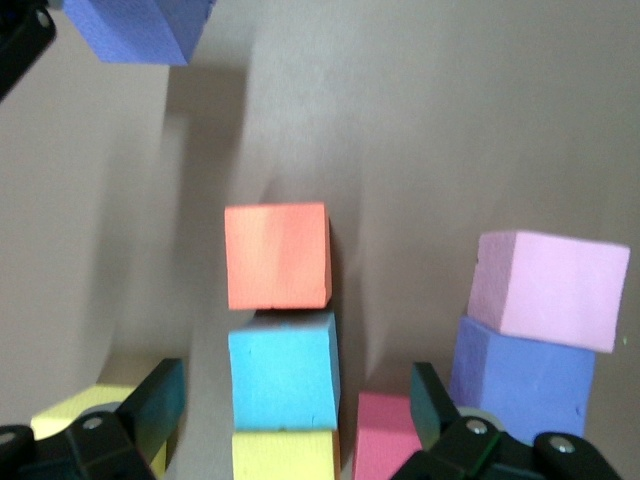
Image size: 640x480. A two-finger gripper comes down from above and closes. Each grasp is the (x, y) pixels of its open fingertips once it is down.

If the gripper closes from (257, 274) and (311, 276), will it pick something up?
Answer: No

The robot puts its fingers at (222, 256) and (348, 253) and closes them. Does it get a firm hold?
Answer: Yes

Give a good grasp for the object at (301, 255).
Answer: [[225, 258], [345, 255]]

